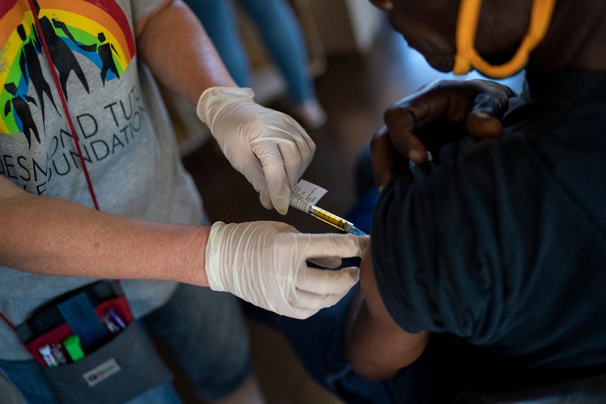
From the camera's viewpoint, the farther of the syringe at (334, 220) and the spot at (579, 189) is the syringe at (334, 220).
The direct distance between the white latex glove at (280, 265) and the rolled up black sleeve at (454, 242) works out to 20.0cm.
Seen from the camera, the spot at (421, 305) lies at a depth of 65.2cm.
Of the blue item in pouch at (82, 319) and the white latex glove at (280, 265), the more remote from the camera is the blue item in pouch.
